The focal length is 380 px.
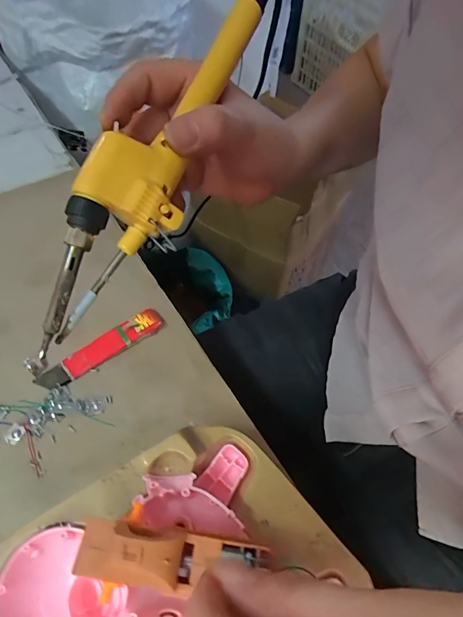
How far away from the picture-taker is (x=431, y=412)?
234 millimetres

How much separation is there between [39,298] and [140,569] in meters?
0.267

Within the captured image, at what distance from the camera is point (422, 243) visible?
0.207 m

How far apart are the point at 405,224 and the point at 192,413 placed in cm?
19.3

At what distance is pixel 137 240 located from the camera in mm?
202

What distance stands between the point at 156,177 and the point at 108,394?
17.3cm

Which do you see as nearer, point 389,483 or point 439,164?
point 439,164

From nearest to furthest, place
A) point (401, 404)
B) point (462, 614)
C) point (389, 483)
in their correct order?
1. point (462, 614)
2. point (401, 404)
3. point (389, 483)

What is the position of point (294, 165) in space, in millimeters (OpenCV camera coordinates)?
(43, -96, 265)

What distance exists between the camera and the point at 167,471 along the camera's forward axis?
219mm

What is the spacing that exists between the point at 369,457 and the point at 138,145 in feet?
0.878

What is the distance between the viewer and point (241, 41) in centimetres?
20.9

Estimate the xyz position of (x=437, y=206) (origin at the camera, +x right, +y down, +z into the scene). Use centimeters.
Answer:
(11.2, -5.4, 20.7)

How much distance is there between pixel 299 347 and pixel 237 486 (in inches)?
8.74

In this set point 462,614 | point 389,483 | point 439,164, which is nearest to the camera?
point 462,614

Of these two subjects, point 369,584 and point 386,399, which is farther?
point 386,399

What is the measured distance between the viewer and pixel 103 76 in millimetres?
597

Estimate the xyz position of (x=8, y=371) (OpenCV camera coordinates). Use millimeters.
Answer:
(-180, 53, 306)

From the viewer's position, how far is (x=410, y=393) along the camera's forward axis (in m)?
0.243

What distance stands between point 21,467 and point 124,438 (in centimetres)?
7.0

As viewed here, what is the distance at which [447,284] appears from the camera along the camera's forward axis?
19.0cm

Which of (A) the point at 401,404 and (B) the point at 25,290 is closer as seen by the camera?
(A) the point at 401,404

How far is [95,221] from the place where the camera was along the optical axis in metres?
0.192
